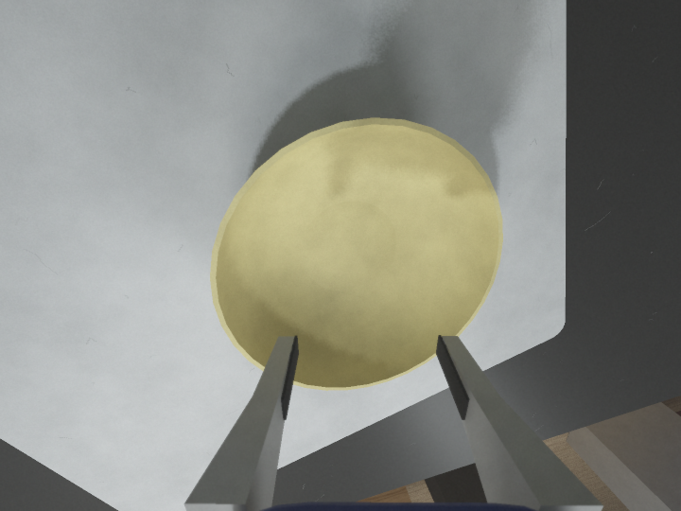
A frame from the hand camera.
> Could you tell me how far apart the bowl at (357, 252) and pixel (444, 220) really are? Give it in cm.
6.7 centimeters
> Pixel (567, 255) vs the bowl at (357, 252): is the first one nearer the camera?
nope
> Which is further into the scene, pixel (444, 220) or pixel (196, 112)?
pixel (444, 220)
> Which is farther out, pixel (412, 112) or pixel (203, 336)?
pixel (203, 336)
